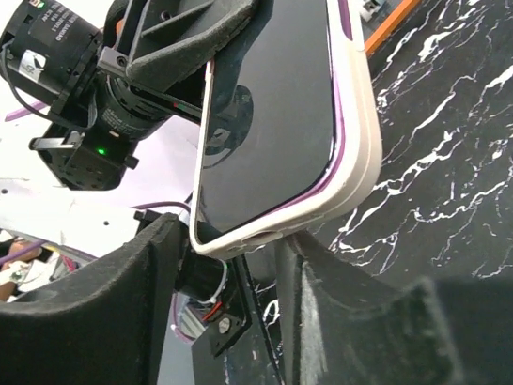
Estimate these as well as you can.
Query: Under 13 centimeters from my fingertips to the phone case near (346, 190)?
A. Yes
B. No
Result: A
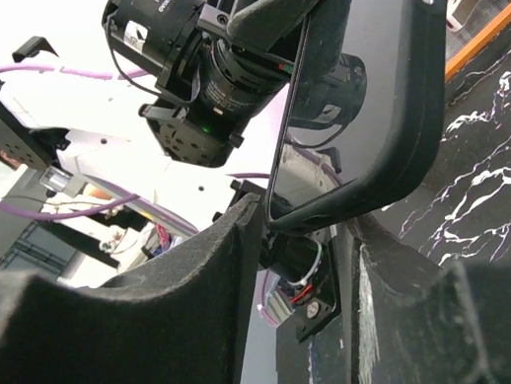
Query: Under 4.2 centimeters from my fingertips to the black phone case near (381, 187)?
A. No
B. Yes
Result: A
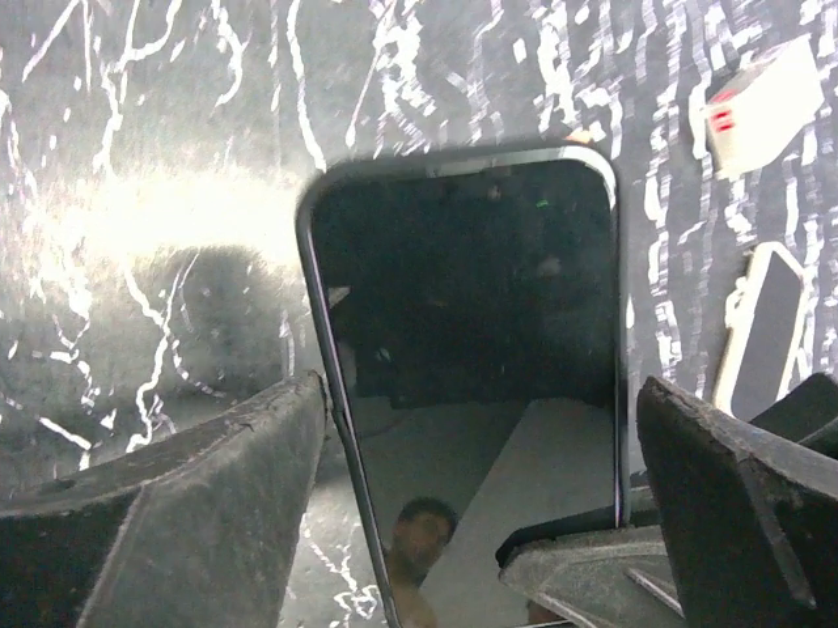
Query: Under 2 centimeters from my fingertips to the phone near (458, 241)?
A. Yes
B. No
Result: B
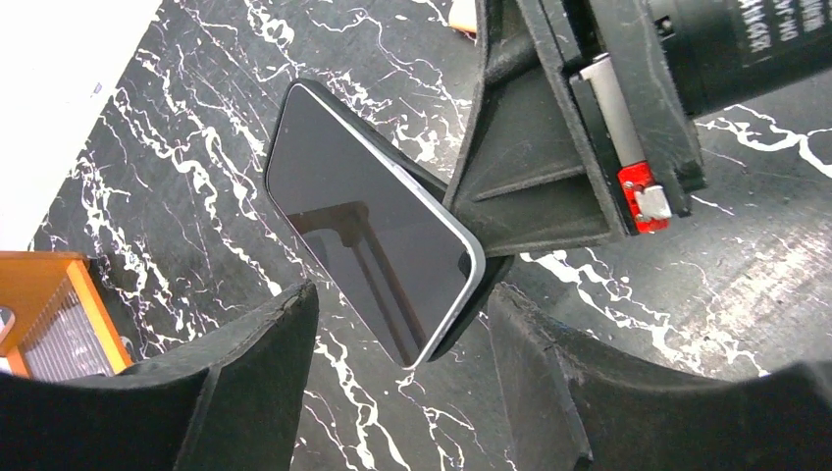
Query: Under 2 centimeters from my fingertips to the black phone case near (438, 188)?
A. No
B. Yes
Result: A
